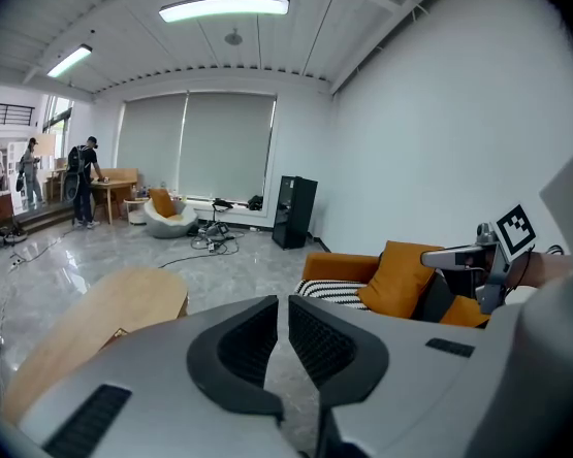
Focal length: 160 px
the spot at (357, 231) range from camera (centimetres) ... 164.7
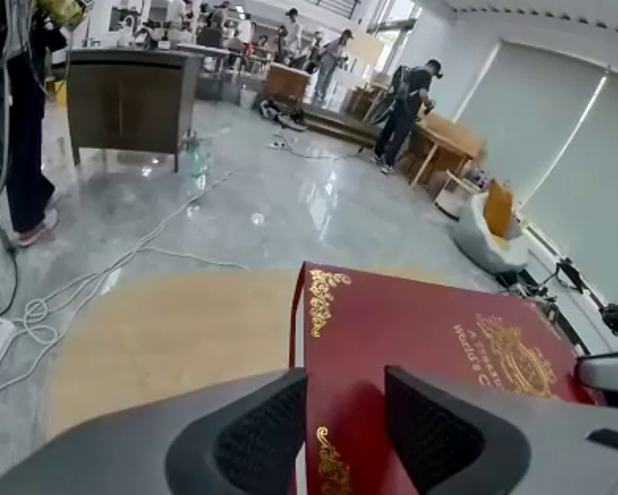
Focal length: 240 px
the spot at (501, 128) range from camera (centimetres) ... 239.6
